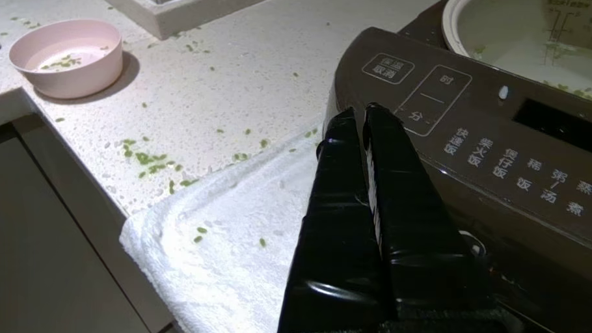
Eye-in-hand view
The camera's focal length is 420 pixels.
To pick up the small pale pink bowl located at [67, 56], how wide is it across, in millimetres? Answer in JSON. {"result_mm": 123}
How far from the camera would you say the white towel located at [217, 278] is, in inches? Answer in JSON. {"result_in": 13.2}
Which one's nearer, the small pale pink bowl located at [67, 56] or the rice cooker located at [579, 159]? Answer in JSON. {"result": "rice cooker"}
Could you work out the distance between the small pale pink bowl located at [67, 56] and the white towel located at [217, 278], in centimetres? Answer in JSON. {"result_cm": 38.2}
